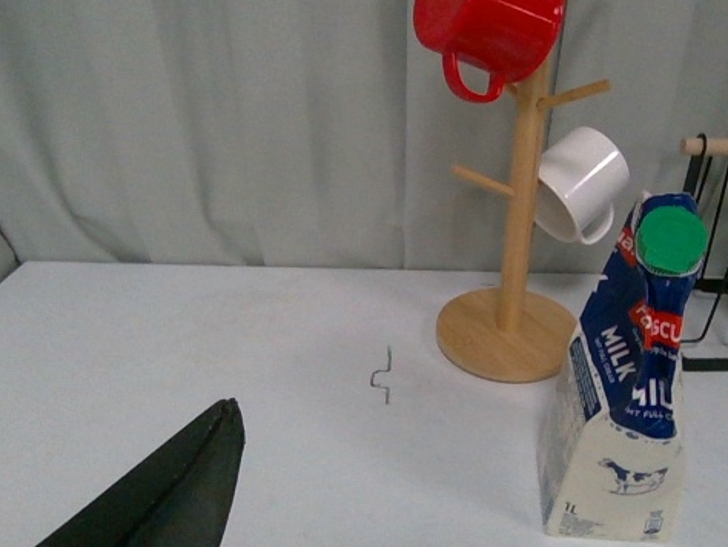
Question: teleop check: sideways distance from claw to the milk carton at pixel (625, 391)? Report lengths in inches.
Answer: right 3.6 inches

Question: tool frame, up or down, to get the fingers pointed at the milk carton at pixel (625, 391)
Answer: down

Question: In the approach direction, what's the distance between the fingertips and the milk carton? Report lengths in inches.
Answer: roughly 6.2 inches

